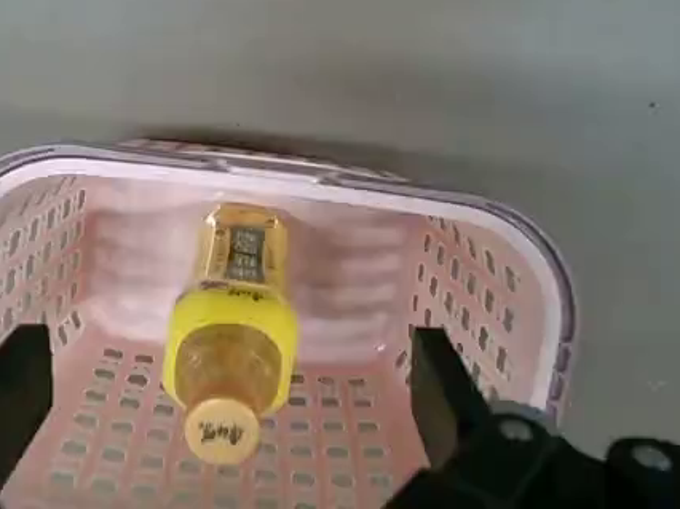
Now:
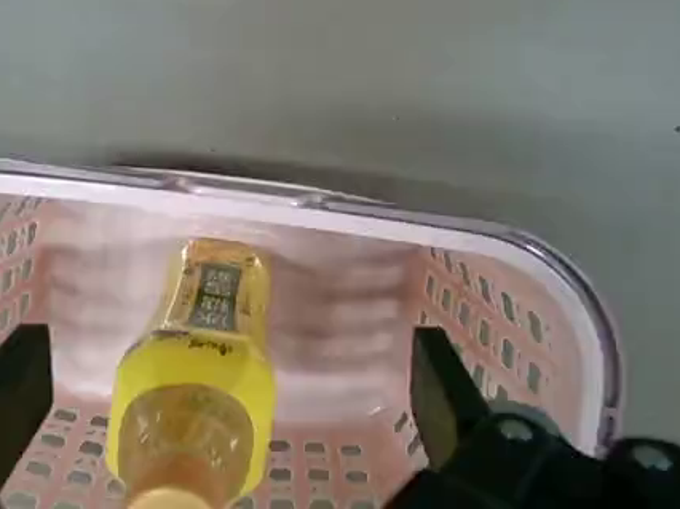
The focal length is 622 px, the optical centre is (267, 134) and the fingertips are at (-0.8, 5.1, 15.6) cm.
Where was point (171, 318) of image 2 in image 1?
[210, 272]
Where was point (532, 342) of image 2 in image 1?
[507, 291]
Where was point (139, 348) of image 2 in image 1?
[187, 295]
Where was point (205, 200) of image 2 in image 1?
[237, 177]
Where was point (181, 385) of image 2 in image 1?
[224, 324]
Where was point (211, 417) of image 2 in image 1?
[248, 348]
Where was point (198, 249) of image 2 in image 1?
[226, 213]
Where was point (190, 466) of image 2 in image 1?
[234, 384]
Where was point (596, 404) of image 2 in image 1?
[554, 343]
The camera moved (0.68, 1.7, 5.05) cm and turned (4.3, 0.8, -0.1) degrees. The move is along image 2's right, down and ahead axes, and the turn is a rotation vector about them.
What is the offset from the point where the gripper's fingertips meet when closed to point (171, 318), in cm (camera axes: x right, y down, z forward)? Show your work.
Same point in image 1: (210, 272)
Lens distortion: small
Corrected for the turn = (210, 272) rotated by (-4.3, -0.8, 0.1) degrees = (200, 322)
Disparity in x = 200 − 171 = 29 px
Pixels from centre = 200 − 267 = -67 px
Depth = (focal length × move right − pixels from centre × move ahead) / disparity = (622 × 0.68 − (-67) × 5.05) / 29 = (422.96 − (-338.35)) / 29 = 761.31 / 29 = 26.3 cm
Right of the camera = (x − centre x) × depth / focal length = (171 − 267) × 26.3 / 622 = -4.1 cm
Down from the camera = (y − centre y) × depth / focal length = (318 − 134) × 26.3 / 622 = 7.8 cm
From the fingertips = (right, down, depth) − fingertips = (-4.1, 7.8, 26.3) − (-0.8, 5.1, 15.6) = (-3.3, 2.7, 10.7) cm
Would closing now pinch that exact spot? no
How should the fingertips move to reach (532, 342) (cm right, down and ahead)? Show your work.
Same point in image 1: (507, 291)
Lens distortion: small
Corrected for the turn = (507, 291) rotated by (-4.3, -0.8, 0.1) degrees = (502, 341)
Disparity in x = 502 − 532 = -30 px
Pixels from centre = 502 − 267 = 235 px
Depth = (focal length × move right − pixels from centre × move ahead) / disparity = (622 × 0.68 − 235 × 5.05) / (-30) = (422.96 − 1186.75) / (-30) = -763.79 / (-30) = 25.5 cm
Right of the camera = (x − centre x) × depth / focal length = (532 − 267) × 25.5 / 622 = 10.9 cm
Down from the camera = (y − centre y) × depth / focal length = (342 − 134) × 25.5 / 622 = 8.5 cm
From the fingertips = (right, down, depth) − fingertips = (10.9, 8.5, 25.5) − (-0.8, 5.1, 15.6) = (11.7, 3.4, 9.9) cm
Would closing now pinch that exact spot? no
